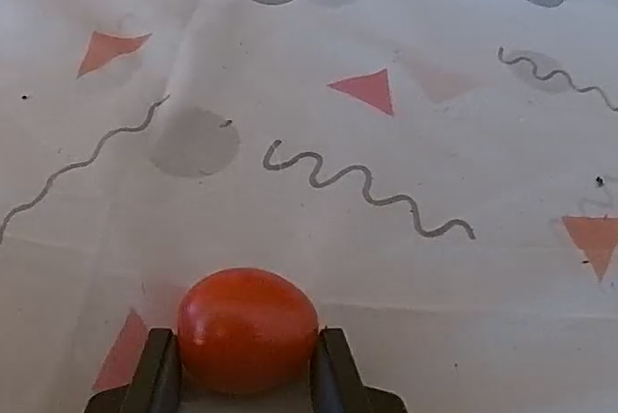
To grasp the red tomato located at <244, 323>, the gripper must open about 29 mm.
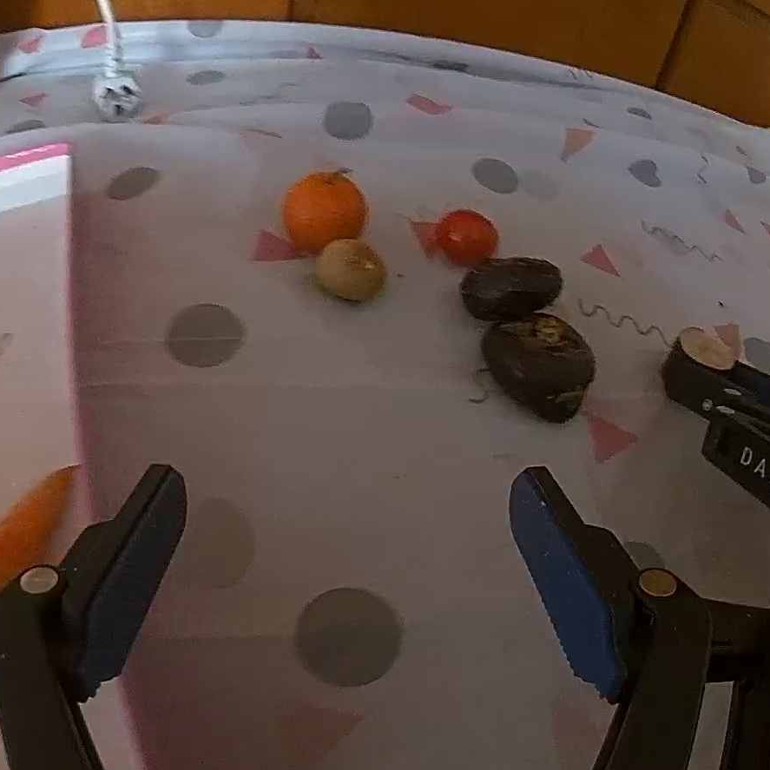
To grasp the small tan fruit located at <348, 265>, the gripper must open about 28 mm.
